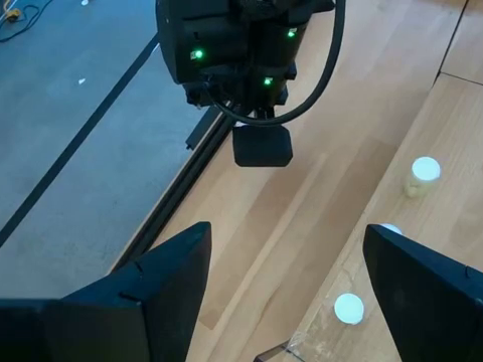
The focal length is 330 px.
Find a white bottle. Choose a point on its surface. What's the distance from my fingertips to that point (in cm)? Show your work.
Where the fingertips would meet: at (289, 240), depth ≈ 11.0 cm
White bottle: at (423, 177), depth ≈ 32.8 cm
Forward = object depth - fingertip depth = 32.8 - 11.0 = 21.8 cm
Right of the fingertips ≈ 15.5 cm
Down from the fingertips ≈ -2.6 cm
Total distance = √(forward² + right² + down²) = √(21.8² + 15.5² + (-2.6)²) = 26.9 cm
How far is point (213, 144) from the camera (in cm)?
51.0
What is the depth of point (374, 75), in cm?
50.8
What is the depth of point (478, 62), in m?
0.48
